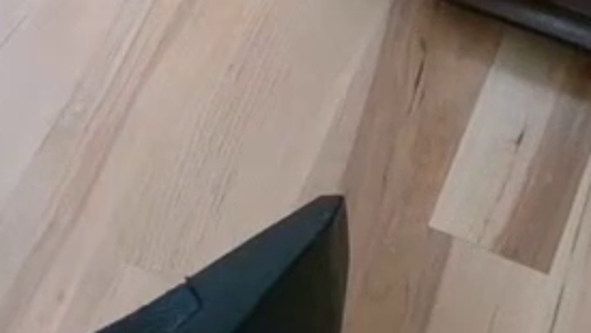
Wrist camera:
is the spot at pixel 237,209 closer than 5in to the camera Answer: No
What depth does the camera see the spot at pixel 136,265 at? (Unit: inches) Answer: 9.8in
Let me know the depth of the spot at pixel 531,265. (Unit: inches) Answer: 9.0in
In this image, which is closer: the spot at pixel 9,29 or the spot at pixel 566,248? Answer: The spot at pixel 566,248
